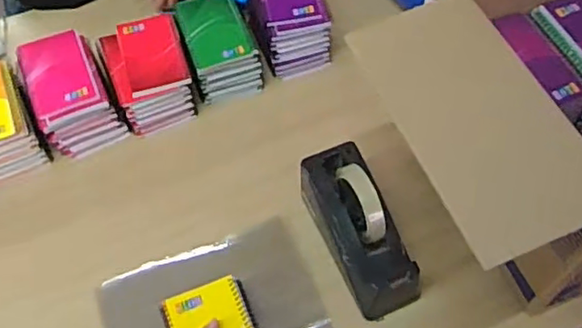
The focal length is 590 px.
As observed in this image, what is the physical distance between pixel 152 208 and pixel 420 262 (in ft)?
1.399

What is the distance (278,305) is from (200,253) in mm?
131

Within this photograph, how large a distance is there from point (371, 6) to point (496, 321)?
599 millimetres

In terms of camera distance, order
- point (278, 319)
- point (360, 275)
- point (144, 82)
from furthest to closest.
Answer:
1. point (144, 82)
2. point (278, 319)
3. point (360, 275)

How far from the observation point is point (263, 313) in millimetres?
817

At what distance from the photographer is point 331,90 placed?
0.962 meters

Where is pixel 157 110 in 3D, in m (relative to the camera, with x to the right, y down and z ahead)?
(-0.202, -0.081, 0.916)

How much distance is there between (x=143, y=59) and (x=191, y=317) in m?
0.411

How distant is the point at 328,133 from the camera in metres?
0.937

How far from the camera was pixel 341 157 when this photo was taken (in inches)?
31.38

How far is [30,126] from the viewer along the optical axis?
0.868 metres

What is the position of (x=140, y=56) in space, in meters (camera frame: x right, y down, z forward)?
(-0.228, -0.162, 0.918)

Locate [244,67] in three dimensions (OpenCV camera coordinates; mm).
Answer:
(-72, -149, 927)

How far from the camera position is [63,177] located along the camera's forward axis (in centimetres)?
91.4

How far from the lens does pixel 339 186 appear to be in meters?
0.770

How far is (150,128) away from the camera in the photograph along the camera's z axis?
93.3 cm

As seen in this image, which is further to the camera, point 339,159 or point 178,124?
point 178,124

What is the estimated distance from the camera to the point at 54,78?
2.933ft

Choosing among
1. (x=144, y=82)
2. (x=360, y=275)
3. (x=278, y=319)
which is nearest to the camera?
(x=360, y=275)

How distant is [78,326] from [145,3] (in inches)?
23.01

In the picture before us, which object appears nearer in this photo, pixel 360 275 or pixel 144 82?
pixel 360 275

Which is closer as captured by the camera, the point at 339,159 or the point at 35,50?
the point at 339,159

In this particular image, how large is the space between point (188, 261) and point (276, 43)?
0.365 m
